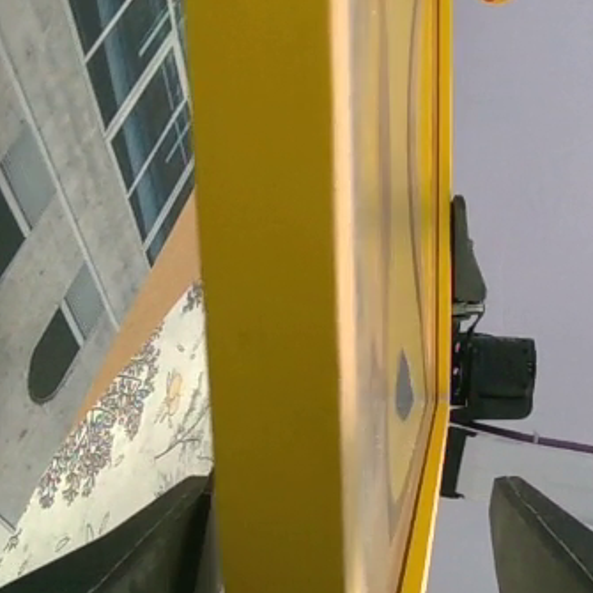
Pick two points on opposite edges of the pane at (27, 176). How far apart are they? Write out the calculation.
Real span ~ 1.4 cm
Edge pixels: (14, 143), (43, 212)
Span in the image = sqrt((43 - 14)**2 + (212 - 143)**2) = 75 px
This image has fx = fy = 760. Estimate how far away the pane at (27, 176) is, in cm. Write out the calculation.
Distance from the camera = focal length * real span / span in the image = 760 * 1.4 / 75 = 14.2 cm
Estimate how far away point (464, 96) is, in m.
0.761
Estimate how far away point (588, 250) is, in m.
0.798
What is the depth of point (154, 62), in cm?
17.2
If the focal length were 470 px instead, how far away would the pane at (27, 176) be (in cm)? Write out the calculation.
Distance from the camera = focal length * real span / span in the image = 470 * 1.4 / 75 = 8.8 cm
